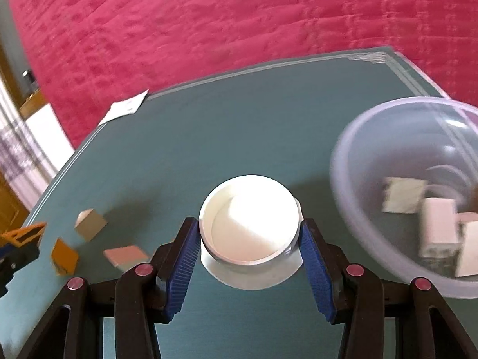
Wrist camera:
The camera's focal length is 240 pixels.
### The white round cup less wide than 9 cm? Reply YES or NO.
YES

### the depth at the bowl at (x=450, y=144) in cm? Reply in plain English.
19.9 cm from the camera.

### If you measured straight from the bowl at (x=450, y=144) to the white round cup at (x=250, y=219) with a ruler, what would you get in cm? Reply in plain English.
Around 24.4 cm.

